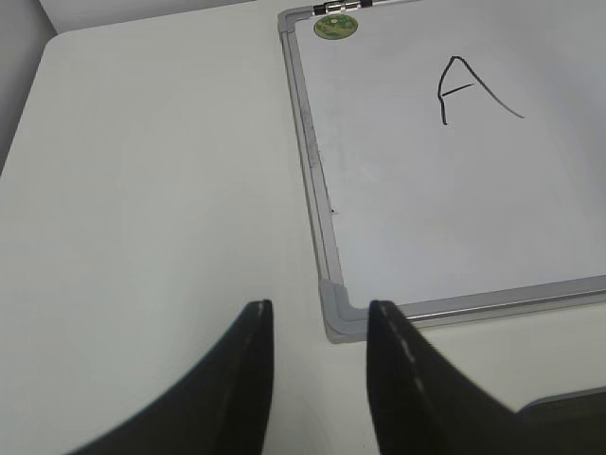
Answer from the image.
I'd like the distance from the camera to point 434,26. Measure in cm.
57.0
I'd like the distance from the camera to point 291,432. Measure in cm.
31.3
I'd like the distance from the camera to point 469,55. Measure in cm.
52.9
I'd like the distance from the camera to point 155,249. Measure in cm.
41.4
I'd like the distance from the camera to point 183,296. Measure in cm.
38.3
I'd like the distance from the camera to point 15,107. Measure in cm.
58.0
